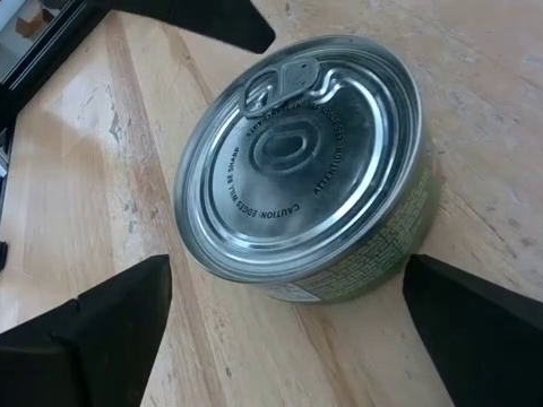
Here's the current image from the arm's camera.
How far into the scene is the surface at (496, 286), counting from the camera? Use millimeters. 83
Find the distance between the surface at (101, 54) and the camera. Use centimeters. 37.5
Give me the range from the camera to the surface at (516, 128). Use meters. 0.132
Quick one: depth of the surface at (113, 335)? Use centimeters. 6.9
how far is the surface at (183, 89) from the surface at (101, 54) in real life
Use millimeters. 183
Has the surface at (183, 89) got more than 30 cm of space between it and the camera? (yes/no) No
